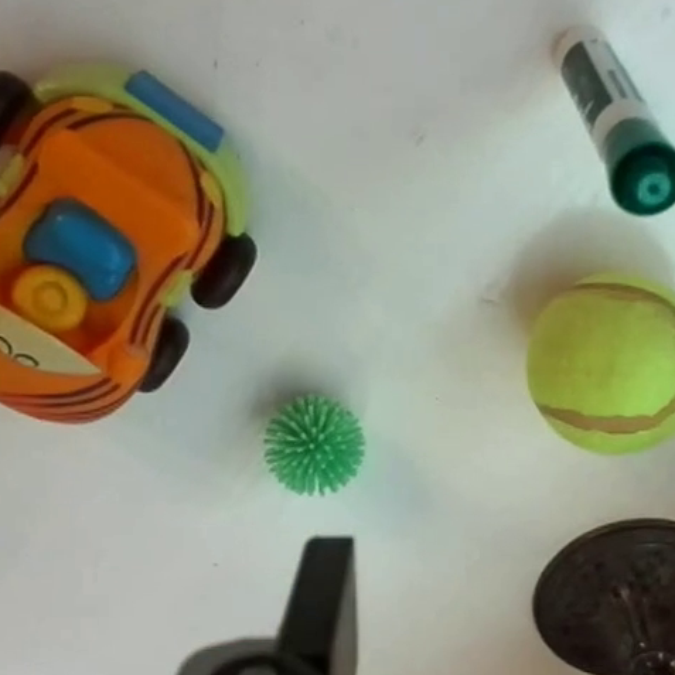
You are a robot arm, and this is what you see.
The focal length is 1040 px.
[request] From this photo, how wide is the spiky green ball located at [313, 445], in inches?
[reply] 1.5 in
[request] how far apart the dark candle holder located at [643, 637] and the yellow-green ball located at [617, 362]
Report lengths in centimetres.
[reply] 15.8 cm
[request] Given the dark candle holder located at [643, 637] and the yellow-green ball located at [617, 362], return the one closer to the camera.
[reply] the yellow-green ball
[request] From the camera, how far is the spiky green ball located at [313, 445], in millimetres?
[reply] 385 mm
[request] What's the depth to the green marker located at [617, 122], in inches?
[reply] 9.9 in
